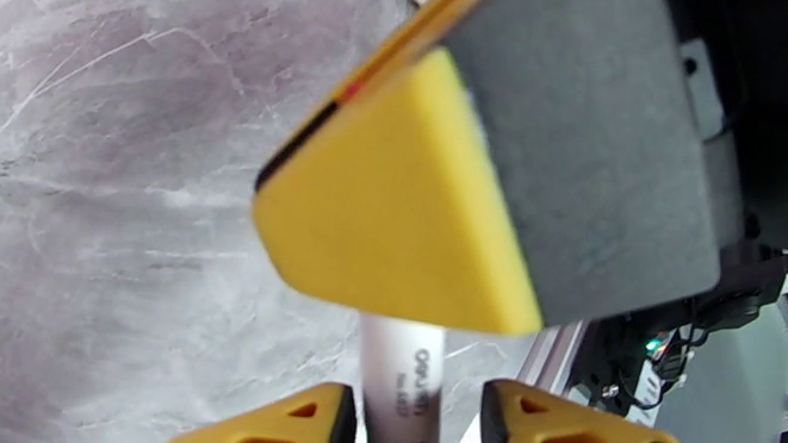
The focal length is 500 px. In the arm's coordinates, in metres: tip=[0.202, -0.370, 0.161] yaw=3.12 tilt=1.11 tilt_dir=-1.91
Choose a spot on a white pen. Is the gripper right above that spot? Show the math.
White pen: pixel (399, 399)
Where the gripper would land: (435, 399)
Offset right in the image ≈ -0.013 m
Offset up in the image ≈ 0.000 m
Image right, in the arm's axes = (cos(yaw), sin(yaw)) = (cos(3.12), sin(3.12)) = (-1.000, 0.022)
Image up, in the arm's axes = (-sin(yaw), cos(yaw)) = (-0.022, -1.000)
Move = offset right × image right + offset up × image up = -0.013 × (-1.000, 0.022) + 0.000 × (-0.022, -1.000) = (0.013, 0.000) m
Target = tip + move = (0.202, -0.370) + (0.013, 0.000) = (0.215, -0.370) m
Distance to move = √(0.013² + 0.000²) = 0.013 m
Lined up (within 0.02 m)? 0.013 < 0.02, so yes
